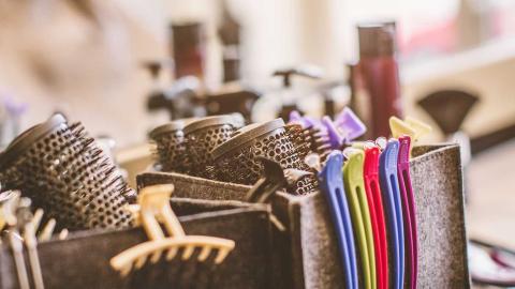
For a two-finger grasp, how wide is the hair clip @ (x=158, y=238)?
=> Roughly 6.7 centimeters
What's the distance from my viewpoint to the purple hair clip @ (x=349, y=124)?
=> Roughly 89.8 centimeters
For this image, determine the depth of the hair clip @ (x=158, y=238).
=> Roughly 71.1 centimeters
